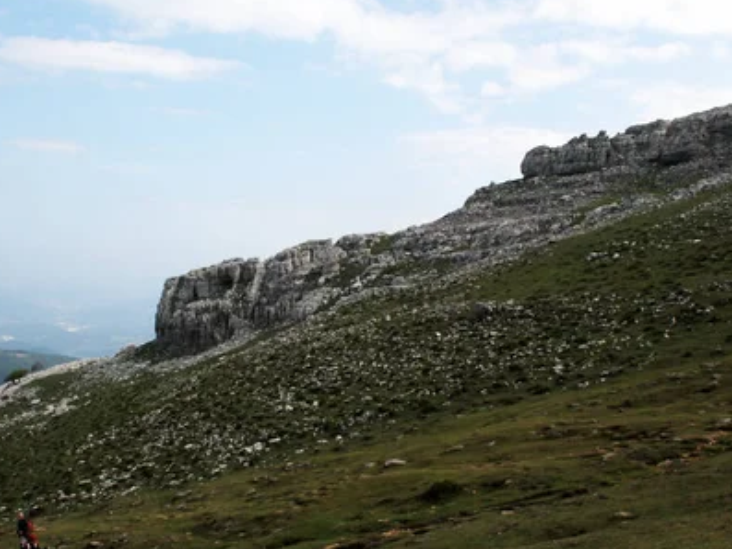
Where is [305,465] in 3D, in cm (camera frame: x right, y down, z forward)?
(-365, 1142, 4579)

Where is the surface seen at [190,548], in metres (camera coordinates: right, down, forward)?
(-7.69, 12.02, 33.51)

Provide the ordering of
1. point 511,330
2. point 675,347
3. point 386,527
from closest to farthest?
point 386,527, point 675,347, point 511,330

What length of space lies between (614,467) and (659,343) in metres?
20.9

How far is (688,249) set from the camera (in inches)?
2654

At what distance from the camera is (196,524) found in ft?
120

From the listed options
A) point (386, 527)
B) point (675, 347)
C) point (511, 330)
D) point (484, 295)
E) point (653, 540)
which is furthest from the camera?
point (484, 295)

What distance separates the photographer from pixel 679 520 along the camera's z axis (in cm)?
2492

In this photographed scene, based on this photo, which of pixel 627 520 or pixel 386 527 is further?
pixel 386 527

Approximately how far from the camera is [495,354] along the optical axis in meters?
57.0

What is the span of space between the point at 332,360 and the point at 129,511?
2352cm

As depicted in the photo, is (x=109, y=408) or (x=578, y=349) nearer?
(x=578, y=349)

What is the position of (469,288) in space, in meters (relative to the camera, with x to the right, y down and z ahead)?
(10.19, 1.38, 76.02)

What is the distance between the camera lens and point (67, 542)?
122 feet

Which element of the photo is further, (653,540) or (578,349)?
(578,349)

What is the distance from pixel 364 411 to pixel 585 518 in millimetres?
27274

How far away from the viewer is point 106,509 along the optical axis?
46528 mm

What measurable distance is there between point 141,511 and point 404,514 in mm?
18031

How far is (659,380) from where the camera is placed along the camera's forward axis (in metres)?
45.0

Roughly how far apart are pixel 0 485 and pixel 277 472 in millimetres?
27735

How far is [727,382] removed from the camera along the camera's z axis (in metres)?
41.8

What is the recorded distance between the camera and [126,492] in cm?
4950

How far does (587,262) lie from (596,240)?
8406 mm
